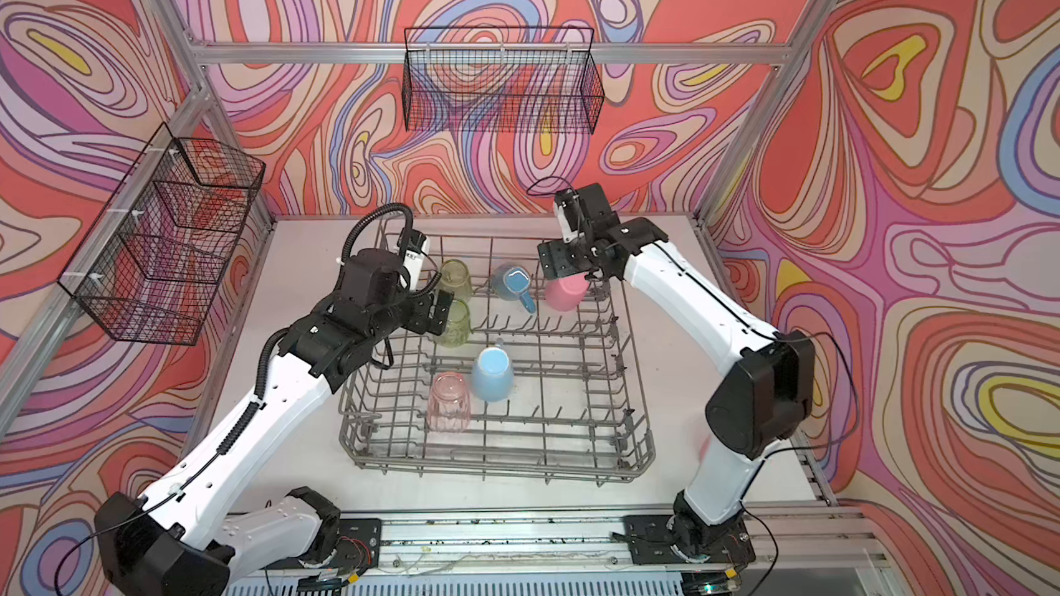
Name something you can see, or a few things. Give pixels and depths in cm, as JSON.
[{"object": "blue floral ceramic mug", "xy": [509, 282], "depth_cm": 89.8}, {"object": "clear pink glass cup", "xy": [449, 398], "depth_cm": 78.4}]
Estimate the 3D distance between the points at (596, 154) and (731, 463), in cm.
79.6
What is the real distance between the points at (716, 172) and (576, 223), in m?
0.723
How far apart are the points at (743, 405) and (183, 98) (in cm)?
107.5
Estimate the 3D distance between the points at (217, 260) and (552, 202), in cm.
83.6
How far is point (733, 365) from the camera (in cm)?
47.3
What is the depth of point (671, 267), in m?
0.567
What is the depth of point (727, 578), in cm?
71.9
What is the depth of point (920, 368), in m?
0.673
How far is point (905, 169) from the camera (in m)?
0.699
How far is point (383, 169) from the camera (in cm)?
117.3
